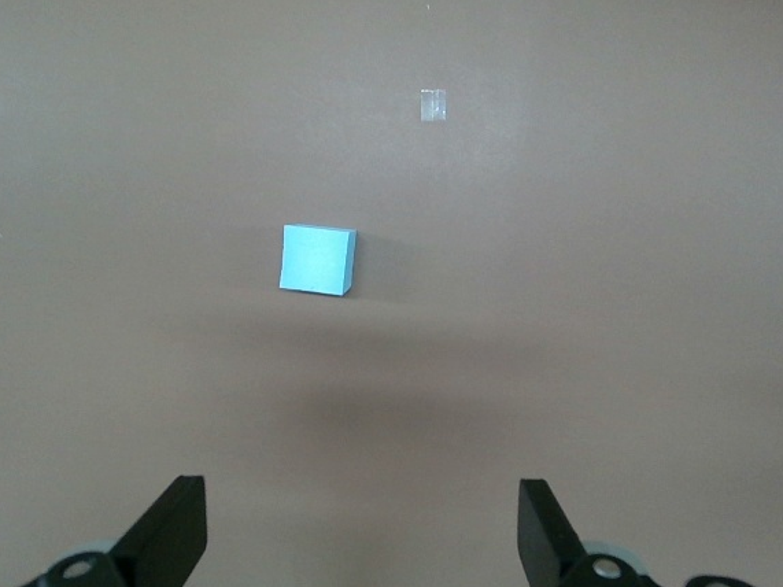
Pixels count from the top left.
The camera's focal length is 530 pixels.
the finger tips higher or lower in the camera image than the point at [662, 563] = higher
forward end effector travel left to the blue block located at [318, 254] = 36.0 centimetres
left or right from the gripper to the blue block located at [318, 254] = left
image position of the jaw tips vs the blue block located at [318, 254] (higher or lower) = lower
